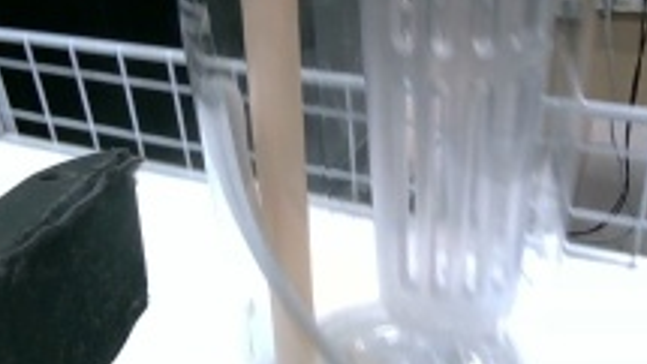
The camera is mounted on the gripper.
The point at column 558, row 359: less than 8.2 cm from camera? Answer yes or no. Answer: No
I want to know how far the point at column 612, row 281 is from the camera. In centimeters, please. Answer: 19.3 cm
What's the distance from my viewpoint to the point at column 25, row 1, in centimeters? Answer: 135.9 cm
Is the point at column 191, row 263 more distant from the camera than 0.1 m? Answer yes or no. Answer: Yes
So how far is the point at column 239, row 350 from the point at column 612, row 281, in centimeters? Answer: 11.2 cm
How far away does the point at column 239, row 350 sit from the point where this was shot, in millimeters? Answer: 184 mm
